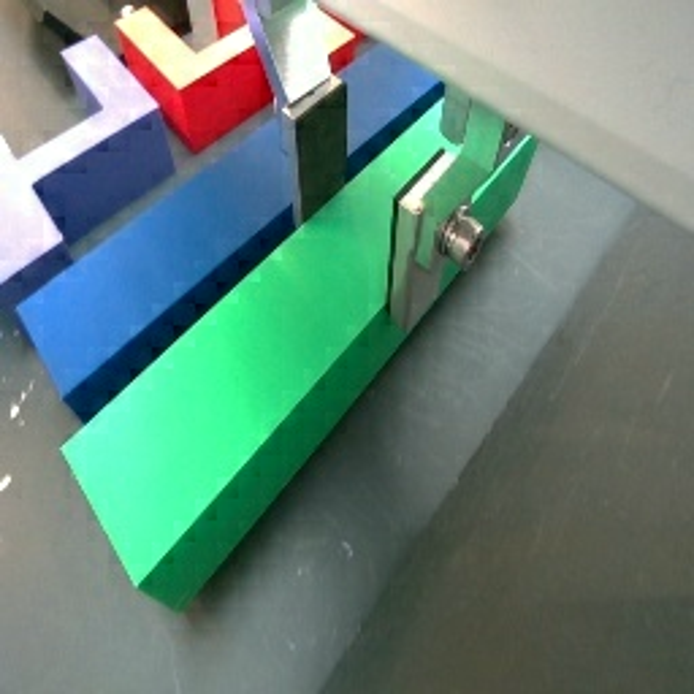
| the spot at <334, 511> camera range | 15.4 cm. |
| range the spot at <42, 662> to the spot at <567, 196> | 27.1 cm. |
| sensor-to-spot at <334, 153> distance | 15.6 cm. |
